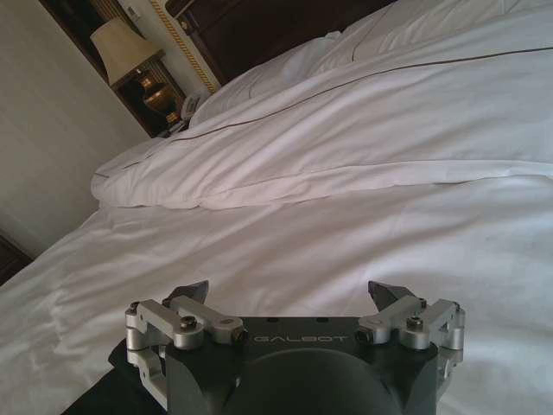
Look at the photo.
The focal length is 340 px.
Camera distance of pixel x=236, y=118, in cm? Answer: 77.9 cm
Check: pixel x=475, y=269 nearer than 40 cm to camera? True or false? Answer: true
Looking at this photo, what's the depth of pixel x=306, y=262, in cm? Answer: 44.5 cm
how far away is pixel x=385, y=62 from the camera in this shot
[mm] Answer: 555 mm
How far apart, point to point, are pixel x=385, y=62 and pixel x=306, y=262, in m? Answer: 0.360 m
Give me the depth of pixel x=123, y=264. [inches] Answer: 30.7 in
